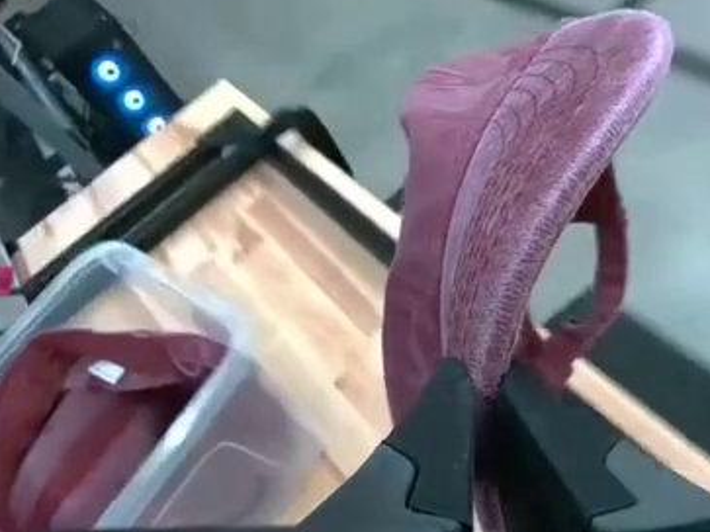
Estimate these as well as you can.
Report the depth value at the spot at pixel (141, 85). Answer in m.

Around 2.047m.

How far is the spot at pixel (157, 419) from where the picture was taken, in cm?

Around 43.2cm.

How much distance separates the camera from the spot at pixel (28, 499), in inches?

Around 16.2in.

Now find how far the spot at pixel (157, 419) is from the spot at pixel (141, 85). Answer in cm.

Around 181.7cm.

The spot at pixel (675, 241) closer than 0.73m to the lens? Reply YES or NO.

NO.

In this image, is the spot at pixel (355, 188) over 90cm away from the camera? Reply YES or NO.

NO.

